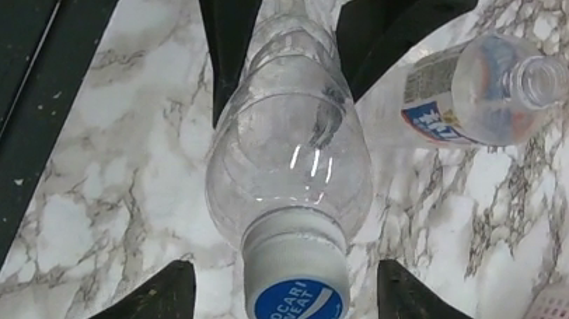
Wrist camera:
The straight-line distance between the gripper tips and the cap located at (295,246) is 9 millimetres.
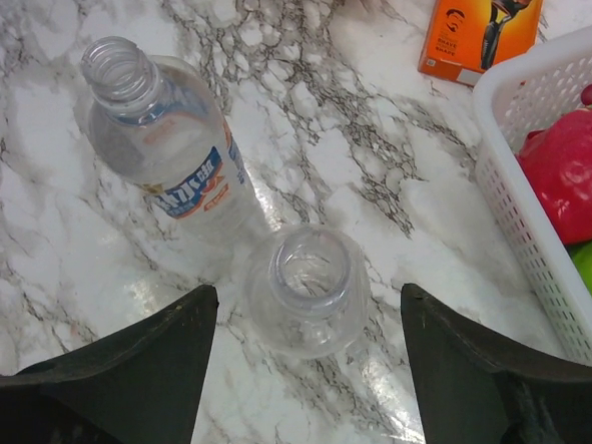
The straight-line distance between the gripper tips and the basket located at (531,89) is 257 millimetres.
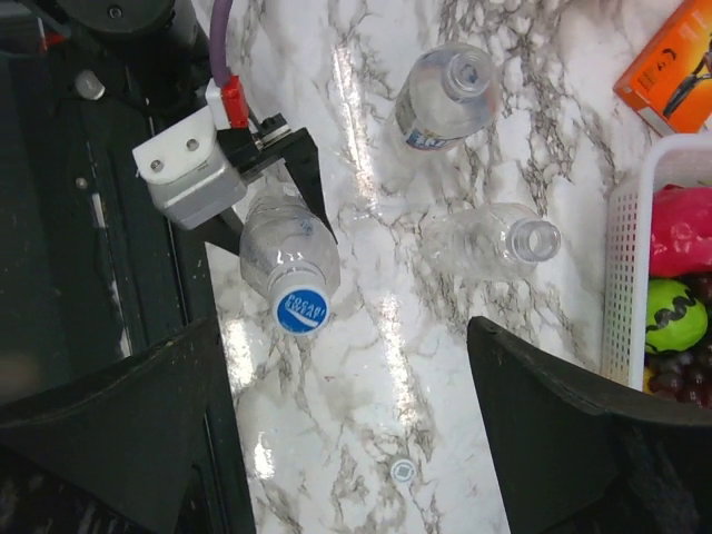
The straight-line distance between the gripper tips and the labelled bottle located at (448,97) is 229 millimetres.
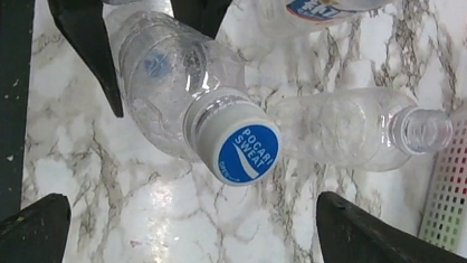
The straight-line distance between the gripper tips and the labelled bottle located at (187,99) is 53 millimetres.
